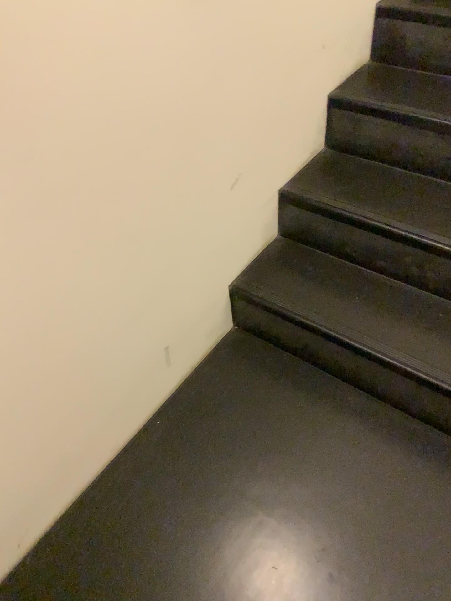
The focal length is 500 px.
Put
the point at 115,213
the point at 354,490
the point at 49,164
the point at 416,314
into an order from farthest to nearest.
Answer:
the point at 416,314
the point at 354,490
the point at 115,213
the point at 49,164

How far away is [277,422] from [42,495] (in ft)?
1.95

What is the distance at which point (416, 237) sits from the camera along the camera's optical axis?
1278 millimetres

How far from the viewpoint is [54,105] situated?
0.75 metres

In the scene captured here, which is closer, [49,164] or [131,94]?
[49,164]

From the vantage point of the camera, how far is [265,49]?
1.13 metres

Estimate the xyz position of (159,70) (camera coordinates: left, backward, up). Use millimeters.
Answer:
(116, -894, 403)

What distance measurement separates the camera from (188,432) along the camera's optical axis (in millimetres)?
1326

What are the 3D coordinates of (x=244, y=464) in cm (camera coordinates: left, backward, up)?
(-5, -125, -43)

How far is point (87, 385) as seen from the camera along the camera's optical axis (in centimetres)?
109

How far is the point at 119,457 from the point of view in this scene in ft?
4.23

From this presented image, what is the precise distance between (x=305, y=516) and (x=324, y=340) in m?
0.44

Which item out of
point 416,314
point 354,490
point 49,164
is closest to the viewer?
point 49,164

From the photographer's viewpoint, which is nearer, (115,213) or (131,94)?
(131,94)

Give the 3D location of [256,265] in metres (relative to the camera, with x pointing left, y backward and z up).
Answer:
(-0.09, -1.48, 0.09)

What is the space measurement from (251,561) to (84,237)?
78 centimetres

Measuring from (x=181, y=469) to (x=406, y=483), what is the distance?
55 cm

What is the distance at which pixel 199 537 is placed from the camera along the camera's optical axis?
3.73 ft

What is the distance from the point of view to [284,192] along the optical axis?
4.81ft

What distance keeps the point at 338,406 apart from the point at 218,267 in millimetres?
495

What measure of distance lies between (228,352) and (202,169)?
594 mm

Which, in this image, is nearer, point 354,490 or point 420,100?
point 354,490

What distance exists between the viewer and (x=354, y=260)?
145cm
